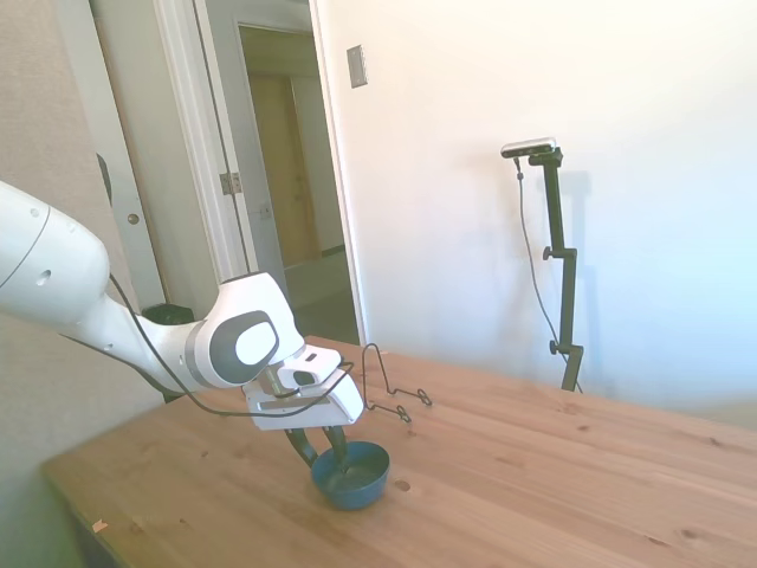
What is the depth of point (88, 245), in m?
0.46
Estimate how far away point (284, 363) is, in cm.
67.4
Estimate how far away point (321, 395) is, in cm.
69.0
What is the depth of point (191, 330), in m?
0.62
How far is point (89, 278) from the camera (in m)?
0.45
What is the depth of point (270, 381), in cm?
68.0
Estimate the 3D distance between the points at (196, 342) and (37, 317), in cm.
17.9
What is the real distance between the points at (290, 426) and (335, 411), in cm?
10.1
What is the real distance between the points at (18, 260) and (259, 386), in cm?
40.8
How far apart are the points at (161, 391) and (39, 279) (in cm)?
27.3
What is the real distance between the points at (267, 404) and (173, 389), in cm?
15.6
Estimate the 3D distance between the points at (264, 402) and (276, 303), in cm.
18.2
